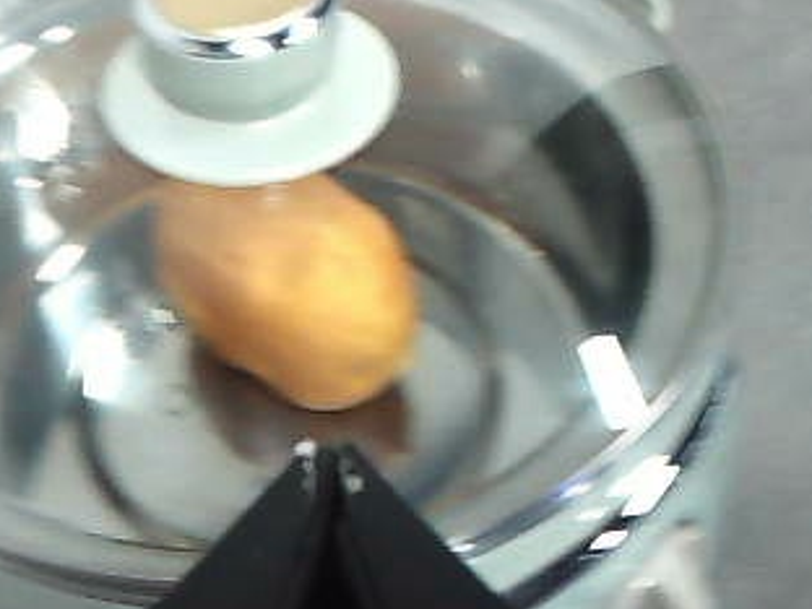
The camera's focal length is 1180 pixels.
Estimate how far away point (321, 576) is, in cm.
11.0
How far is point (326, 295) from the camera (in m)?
0.33
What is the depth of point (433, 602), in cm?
9.3
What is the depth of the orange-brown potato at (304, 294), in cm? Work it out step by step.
Physical size ≈ 7.3 cm
Edge pixels: (172, 302), (417, 289)
Size in the image = sqrt((417 - 172)^2 + (302 - 289)^2) = 245 px
Distance = focal length * physical size / size in the image = 1180 * 7.3 / 245 = 35.2 cm
